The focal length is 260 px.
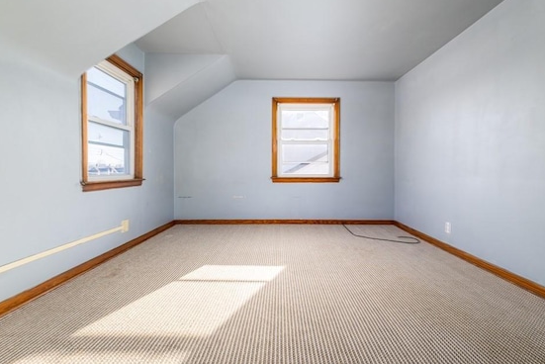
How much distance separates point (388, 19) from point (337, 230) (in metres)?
2.62

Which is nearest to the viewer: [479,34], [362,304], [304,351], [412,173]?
[304,351]

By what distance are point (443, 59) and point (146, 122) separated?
3571mm

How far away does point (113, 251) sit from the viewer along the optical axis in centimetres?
266

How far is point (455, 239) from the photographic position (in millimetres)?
2655

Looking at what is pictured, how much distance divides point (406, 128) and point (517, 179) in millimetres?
1964

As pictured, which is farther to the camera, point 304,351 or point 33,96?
point 33,96

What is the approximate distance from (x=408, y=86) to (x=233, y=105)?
262 centimetres

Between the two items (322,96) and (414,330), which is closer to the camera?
(414,330)

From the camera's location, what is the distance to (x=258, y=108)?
13.7 feet

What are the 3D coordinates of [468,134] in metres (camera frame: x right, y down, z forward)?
(1.90, -0.47, 2.47)

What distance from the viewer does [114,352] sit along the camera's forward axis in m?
1.27

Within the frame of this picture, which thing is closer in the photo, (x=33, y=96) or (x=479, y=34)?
(x=33, y=96)

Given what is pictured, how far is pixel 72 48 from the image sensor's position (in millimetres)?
1889

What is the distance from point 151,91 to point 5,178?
195cm

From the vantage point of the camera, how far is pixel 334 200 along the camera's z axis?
165 inches

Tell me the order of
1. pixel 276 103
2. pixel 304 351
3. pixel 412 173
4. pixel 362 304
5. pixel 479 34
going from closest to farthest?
pixel 304 351 < pixel 362 304 < pixel 479 34 < pixel 412 173 < pixel 276 103

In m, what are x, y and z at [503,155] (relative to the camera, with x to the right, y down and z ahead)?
(1.88, -0.21, 2.06)

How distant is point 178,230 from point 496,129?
12.4 feet

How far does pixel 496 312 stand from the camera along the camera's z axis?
5.11 feet

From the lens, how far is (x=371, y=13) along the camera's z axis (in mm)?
2216

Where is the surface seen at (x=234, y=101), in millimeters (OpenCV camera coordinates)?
(-591, -1285, 4171)

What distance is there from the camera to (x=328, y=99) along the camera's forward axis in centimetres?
413
